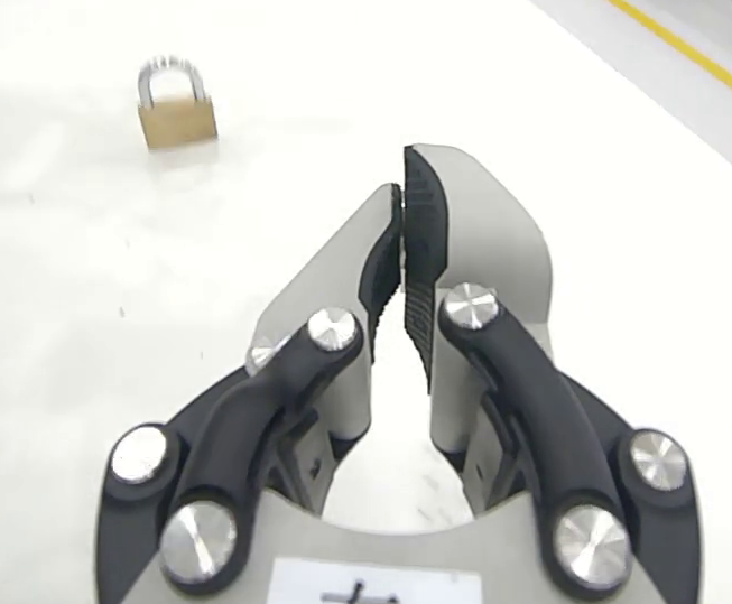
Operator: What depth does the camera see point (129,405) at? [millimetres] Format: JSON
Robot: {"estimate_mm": 248}
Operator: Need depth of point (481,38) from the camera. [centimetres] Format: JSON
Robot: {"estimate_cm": 44.1}
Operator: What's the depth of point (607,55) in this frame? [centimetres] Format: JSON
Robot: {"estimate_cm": 185.2}
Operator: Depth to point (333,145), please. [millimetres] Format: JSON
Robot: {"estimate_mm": 349}
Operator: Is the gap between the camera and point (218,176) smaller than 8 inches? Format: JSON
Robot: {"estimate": false}
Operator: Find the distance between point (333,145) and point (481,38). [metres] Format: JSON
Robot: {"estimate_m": 0.203}
